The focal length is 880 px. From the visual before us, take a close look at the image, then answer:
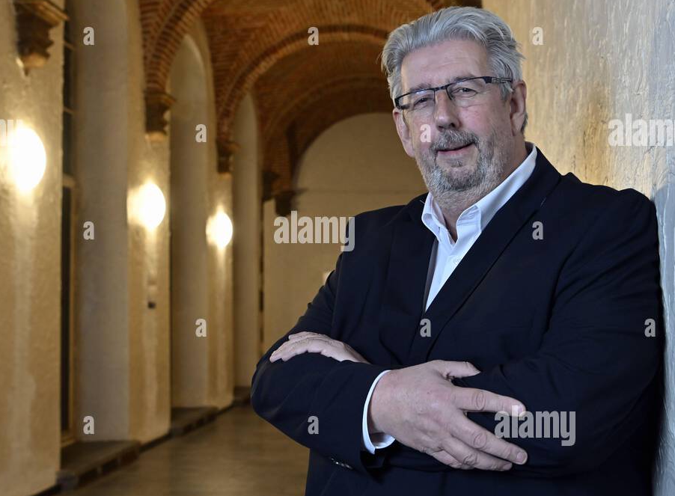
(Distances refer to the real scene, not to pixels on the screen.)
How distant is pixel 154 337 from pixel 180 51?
4332 millimetres

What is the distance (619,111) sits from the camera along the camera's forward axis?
6.01 ft

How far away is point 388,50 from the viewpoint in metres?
1.87

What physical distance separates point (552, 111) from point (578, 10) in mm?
789

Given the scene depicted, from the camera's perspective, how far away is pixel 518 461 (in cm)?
142

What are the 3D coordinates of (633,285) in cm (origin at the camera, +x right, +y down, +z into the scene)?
(50, 6, 149)

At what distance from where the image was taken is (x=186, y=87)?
1246cm

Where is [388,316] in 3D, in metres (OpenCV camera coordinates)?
(0.10, 0.14, 1.78)

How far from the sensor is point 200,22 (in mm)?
12515

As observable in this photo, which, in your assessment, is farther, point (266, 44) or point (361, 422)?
point (266, 44)

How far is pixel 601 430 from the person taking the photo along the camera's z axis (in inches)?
55.1

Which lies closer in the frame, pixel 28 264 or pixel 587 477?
pixel 587 477

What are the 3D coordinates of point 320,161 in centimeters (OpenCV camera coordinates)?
(-38, -192, 1942)

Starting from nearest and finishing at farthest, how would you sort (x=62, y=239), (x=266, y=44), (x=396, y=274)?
(x=396, y=274), (x=62, y=239), (x=266, y=44)

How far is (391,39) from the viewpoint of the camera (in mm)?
1867

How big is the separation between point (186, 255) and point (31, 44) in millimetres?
6078

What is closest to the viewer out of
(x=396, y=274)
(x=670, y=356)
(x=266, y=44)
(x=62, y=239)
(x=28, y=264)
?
(x=670, y=356)

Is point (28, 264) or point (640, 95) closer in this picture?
point (640, 95)

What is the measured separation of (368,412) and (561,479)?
0.35 meters

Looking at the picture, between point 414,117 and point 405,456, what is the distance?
2.25 feet

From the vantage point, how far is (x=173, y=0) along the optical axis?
9.89 meters

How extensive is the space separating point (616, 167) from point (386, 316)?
1.98 ft

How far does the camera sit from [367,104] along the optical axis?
19313mm
